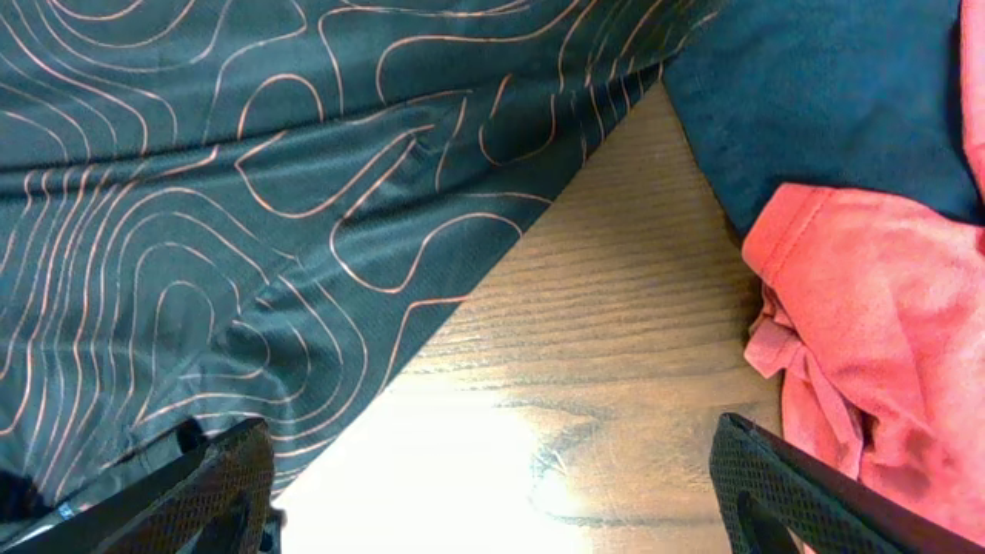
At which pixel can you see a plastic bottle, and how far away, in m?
not visible

